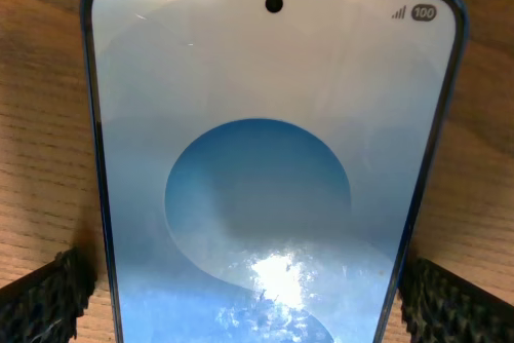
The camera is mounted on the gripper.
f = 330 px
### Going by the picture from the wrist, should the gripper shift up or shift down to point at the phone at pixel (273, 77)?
up

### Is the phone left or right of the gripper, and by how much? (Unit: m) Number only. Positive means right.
0.007

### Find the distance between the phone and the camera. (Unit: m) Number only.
0.068

